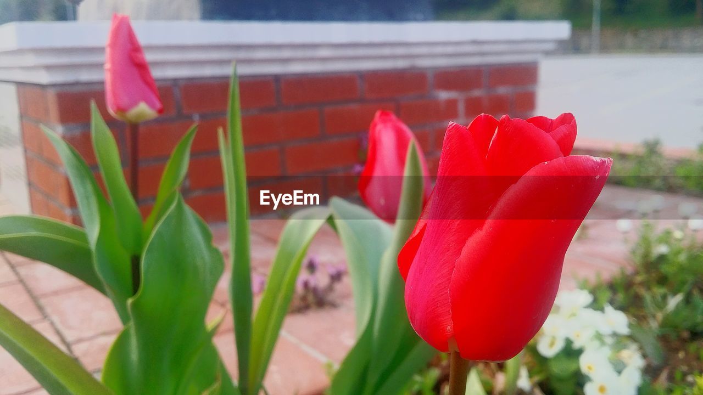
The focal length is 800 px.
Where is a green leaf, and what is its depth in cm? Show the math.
Pixel: (238, 233)
Edges: (232, 67), (246, 390)
Apparent span = √((246 - 232)² + (390 - 67)²) = 323 px
Actual span ≈ 12.6 cm
Depth = focal length · actual span / apparent span = 800 · 12.6 / 323 = 31.2 cm
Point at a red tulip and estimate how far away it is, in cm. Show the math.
Pixel: (497, 234)
Edges: (446, 350), (545, 118)
Apparent span = √((545 - 446)² + (350 - 118)²) = 252 px
Actual span ≈ 6.4 cm
Depth = focal length · actual span / apparent span = 800 · 6.4 / 252 = 20.3 cm
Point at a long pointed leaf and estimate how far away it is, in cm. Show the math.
Pixel: (391, 275)
Edges: (370, 393), (414, 146)
Apparent span = √((414 - 370)² + (393 - 146)²) = 251 px
Actual span ≈ 9.6 cm
Depth = focal length · actual span / apparent span = 800 · 9.6 / 251 = 30.6 cm
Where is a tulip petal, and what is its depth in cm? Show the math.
Pixel: (443, 237)
Edges: (422, 336), (464, 127)
Apparent span = √((464 - 422)² + (336 - 127)²) = 213 px
Actual span ≈ 5.6 cm
Depth = focal length · actual span / apparent span = 800 · 5.6 / 213 = 21.0 cm
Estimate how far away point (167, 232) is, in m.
0.28
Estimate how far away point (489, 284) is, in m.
0.20
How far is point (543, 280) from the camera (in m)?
0.21
